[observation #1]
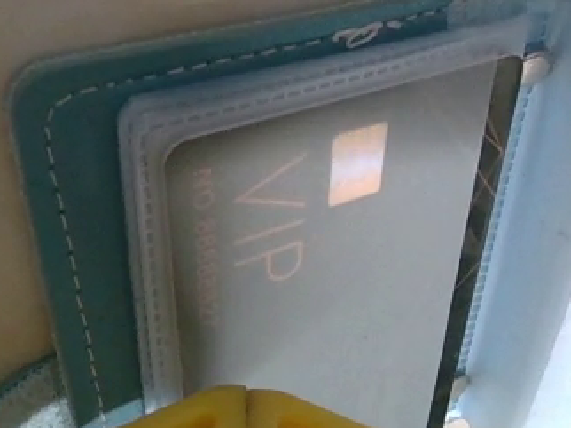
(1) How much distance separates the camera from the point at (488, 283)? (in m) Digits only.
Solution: 0.131
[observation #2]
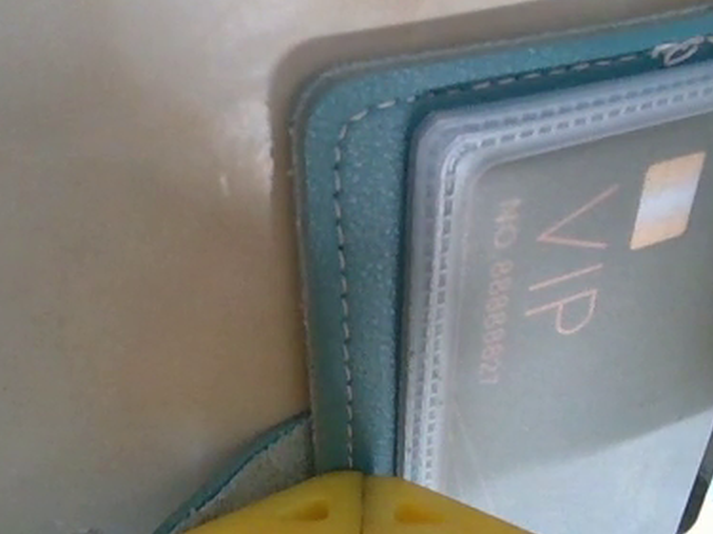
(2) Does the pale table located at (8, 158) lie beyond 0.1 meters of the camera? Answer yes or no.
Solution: No
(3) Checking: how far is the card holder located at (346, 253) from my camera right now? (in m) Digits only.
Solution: 0.073
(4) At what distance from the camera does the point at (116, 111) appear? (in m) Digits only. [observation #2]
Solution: 0.060
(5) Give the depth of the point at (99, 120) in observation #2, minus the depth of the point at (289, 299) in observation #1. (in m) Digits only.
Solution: -0.039
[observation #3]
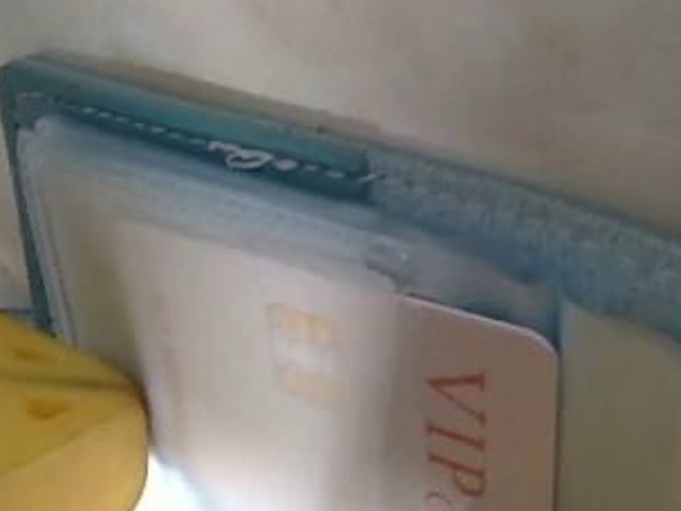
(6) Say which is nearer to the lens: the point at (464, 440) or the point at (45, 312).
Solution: point at (464, 440)
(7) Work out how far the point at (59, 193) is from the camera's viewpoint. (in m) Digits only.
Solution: 0.107
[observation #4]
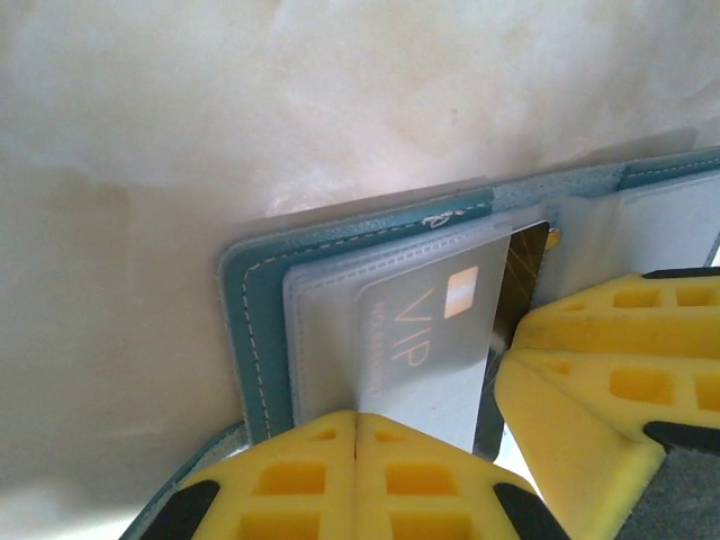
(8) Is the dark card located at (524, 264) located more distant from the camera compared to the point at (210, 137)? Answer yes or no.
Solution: Yes
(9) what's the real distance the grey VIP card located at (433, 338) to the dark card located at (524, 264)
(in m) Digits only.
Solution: 0.029
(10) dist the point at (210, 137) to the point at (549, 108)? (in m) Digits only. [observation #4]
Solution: 0.071
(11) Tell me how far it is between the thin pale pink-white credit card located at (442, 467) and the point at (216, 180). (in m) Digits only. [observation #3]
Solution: 0.038
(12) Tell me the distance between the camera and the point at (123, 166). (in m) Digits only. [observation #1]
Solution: 0.076
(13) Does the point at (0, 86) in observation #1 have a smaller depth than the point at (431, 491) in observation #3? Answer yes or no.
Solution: Yes
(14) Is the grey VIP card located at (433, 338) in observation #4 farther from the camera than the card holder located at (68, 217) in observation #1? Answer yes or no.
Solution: Yes
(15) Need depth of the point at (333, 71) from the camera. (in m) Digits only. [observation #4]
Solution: 0.067
